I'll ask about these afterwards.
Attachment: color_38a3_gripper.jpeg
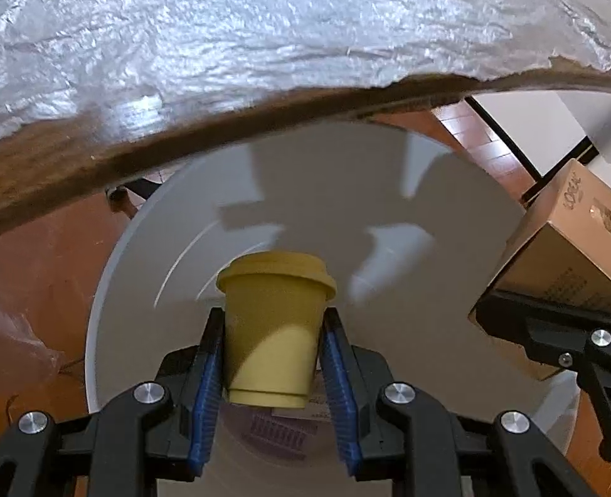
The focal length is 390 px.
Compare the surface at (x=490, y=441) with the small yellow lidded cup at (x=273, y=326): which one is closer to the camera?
surface at (x=490, y=441)
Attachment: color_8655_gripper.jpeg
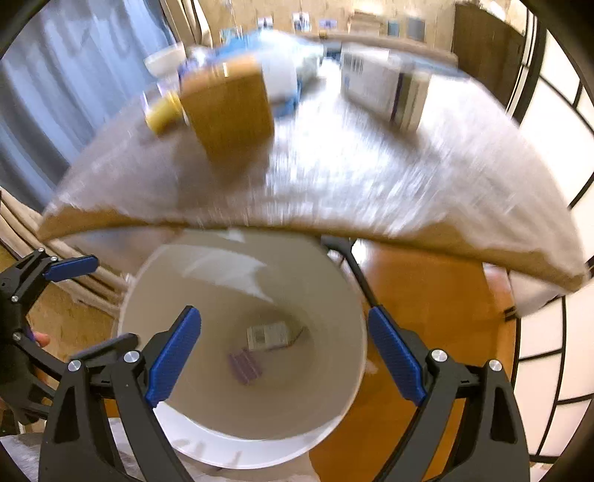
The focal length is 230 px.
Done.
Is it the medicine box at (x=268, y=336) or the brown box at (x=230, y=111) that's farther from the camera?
medicine box
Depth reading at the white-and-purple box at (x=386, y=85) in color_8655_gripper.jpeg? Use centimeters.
14.5
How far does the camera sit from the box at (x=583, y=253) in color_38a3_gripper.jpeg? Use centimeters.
9.4
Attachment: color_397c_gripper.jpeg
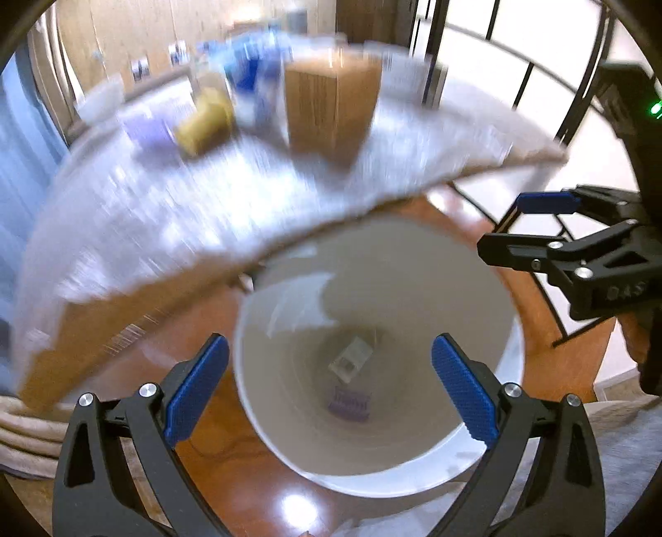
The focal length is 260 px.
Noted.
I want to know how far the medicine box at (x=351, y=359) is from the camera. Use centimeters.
39.6
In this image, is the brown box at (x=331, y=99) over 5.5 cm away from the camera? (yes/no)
yes
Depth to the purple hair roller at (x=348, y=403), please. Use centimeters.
36.5
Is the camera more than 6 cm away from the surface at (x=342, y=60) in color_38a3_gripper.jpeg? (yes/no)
yes
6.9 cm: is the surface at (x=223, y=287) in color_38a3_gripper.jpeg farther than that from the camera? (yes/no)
yes
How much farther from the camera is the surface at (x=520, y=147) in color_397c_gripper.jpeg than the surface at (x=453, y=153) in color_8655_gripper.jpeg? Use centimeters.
6.6
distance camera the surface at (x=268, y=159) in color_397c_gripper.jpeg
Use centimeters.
15.3
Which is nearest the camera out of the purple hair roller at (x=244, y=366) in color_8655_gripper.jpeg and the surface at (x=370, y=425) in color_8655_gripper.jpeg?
purple hair roller at (x=244, y=366) in color_8655_gripper.jpeg
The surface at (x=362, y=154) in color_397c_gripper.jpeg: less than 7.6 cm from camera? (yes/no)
no
